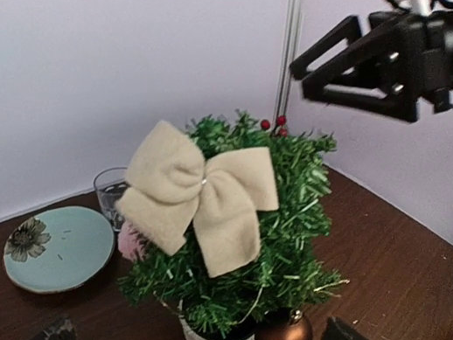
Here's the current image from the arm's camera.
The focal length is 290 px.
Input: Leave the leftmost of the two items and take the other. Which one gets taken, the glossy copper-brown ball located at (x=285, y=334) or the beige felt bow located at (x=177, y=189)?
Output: the glossy copper-brown ball
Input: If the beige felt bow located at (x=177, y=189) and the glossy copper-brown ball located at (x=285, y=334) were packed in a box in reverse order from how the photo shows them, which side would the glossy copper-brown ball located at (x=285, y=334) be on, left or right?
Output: left
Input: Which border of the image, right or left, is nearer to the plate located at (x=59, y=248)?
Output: left
